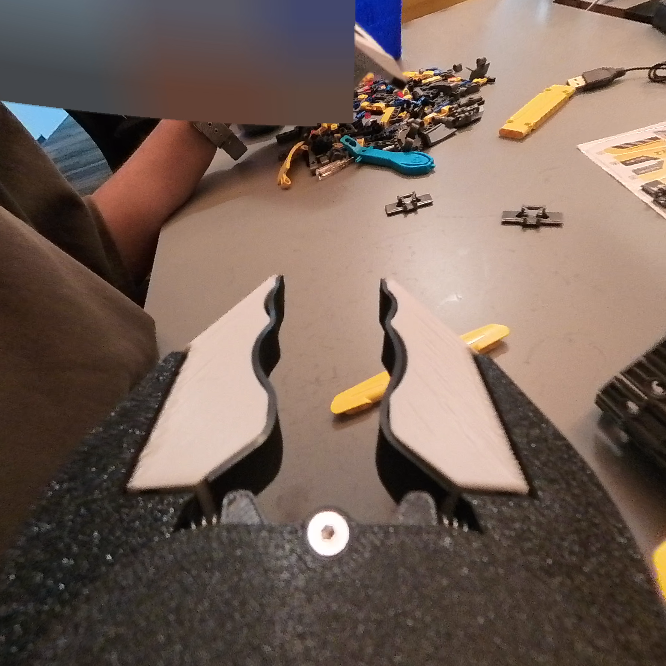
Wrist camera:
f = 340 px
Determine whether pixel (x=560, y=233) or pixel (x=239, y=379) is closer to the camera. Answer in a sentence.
When pixel (x=560, y=233) and pixel (x=239, y=379) are compared by distance to the camera, the closer is pixel (x=239, y=379).
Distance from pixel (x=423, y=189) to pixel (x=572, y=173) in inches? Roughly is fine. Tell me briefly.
Straight-line distance, pixel (x=572, y=173) to pixel (x=423, y=189): 4 inches.
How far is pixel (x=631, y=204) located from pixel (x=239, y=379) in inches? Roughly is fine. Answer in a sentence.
In the real scene, pixel (x=631, y=204) and pixel (x=239, y=379) are separated by 11 inches, point to point.
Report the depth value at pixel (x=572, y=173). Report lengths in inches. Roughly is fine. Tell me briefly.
The depth of pixel (x=572, y=173) is 10 inches.
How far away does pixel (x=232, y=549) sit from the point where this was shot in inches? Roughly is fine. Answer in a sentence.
In this image, the depth of pixel (x=232, y=549) is roughly 2 inches.
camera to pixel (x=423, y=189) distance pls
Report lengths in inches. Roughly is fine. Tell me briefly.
The picture puts pixel (x=423, y=189) at a depth of 11 inches.
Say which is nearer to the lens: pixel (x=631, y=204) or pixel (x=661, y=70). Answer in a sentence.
Comparing pixel (x=631, y=204) and pixel (x=661, y=70), the smaller distance from the camera belongs to pixel (x=631, y=204).
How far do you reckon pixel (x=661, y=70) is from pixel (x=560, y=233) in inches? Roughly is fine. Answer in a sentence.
The vector from pixel (x=661, y=70) to pixel (x=560, y=233) has a length of 10 inches.
